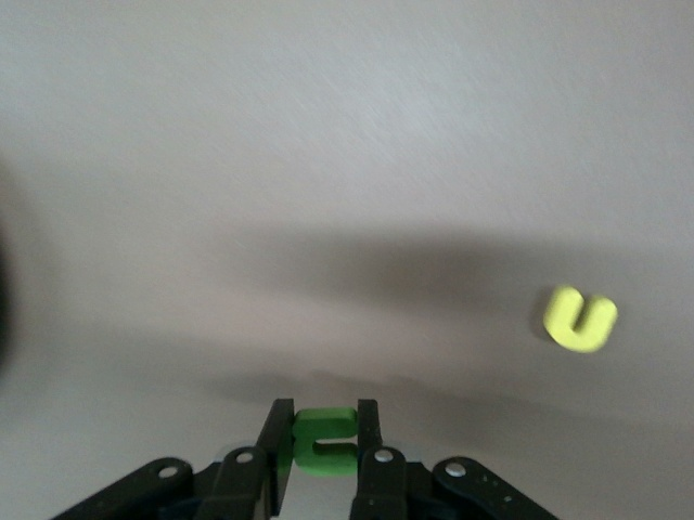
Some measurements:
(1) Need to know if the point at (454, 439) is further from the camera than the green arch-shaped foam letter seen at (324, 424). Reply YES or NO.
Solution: YES
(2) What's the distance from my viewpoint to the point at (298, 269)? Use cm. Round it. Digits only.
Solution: 19
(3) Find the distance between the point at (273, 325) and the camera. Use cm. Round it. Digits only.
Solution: 20
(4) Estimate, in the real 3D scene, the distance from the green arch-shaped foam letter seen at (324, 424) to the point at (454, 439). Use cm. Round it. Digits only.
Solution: 8
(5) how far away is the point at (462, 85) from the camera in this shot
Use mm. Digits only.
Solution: 169
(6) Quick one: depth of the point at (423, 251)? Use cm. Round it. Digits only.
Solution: 18
